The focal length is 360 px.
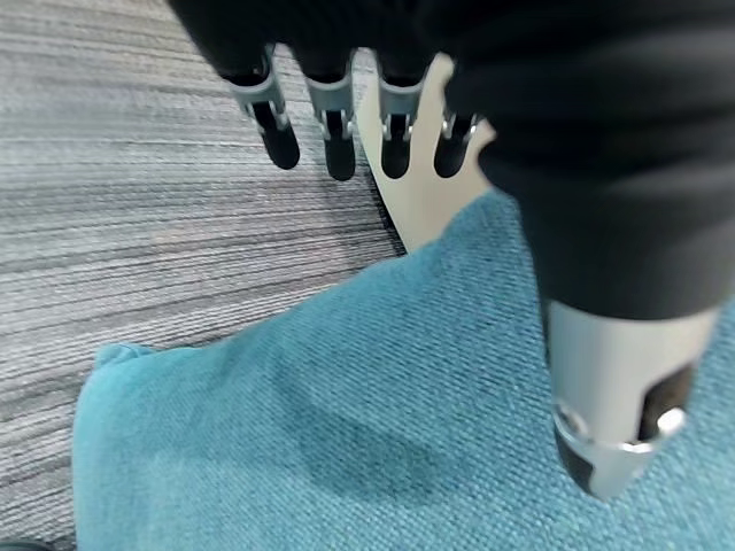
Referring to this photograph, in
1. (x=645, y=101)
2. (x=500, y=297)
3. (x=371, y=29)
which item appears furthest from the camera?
(x=500, y=297)

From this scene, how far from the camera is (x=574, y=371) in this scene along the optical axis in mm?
63

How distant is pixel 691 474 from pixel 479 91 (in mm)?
95

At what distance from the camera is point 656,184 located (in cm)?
4.3

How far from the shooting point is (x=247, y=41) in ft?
0.28

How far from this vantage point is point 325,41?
8.1cm

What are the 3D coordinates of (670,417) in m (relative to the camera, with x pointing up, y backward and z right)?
(-0.021, -0.061, 0.050)

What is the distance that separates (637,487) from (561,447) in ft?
0.08

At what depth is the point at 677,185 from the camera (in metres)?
0.04

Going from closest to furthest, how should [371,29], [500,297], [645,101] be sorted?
[645,101]
[371,29]
[500,297]

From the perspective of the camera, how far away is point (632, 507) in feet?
0.28

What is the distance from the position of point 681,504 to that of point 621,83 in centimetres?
9.3

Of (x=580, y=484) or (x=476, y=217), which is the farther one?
(x=476, y=217)

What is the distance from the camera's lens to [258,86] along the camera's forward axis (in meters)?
0.13

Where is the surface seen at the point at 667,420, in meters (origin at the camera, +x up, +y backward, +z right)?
(-0.021, -0.061, 0.050)

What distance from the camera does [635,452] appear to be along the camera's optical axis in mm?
69

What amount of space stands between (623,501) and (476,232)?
8.1cm

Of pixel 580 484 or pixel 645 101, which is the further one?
pixel 580 484

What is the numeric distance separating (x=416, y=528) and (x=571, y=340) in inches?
2.96

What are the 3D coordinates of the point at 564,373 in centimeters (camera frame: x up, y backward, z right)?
(-1.4, -6.6, 3.4)

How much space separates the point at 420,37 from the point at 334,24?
0.088ft

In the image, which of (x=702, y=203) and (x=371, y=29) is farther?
(x=371, y=29)

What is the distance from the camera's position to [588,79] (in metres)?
0.04
